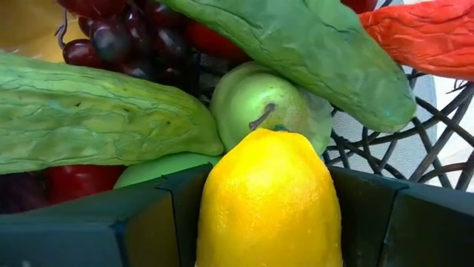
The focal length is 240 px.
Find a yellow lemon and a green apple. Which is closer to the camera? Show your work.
Yellow lemon: at (270, 213), depth ≈ 6.8 cm
Green apple: at (257, 99), depth ≈ 9.9 cm
Compare the depths: 6.8 < 9.9
Closer: yellow lemon
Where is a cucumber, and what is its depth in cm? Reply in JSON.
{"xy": [86, 115], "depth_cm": 7.9}
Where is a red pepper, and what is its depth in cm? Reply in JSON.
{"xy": [78, 181], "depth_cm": 11.2}
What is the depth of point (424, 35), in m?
0.09
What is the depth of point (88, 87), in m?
0.08
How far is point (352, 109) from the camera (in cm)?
10.6
